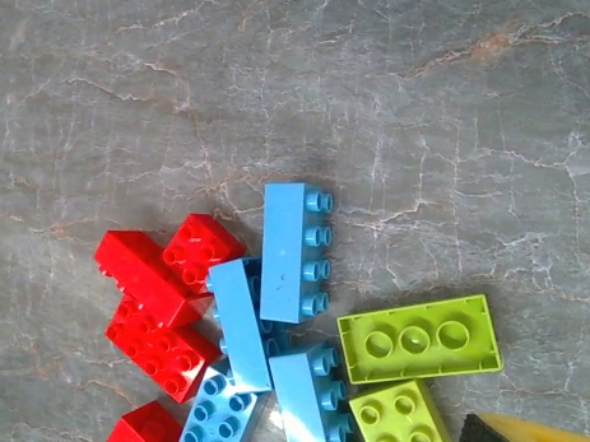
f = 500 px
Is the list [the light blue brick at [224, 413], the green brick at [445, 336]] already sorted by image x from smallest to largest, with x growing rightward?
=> Yes.
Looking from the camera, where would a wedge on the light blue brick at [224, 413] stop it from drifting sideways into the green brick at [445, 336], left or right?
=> Right.
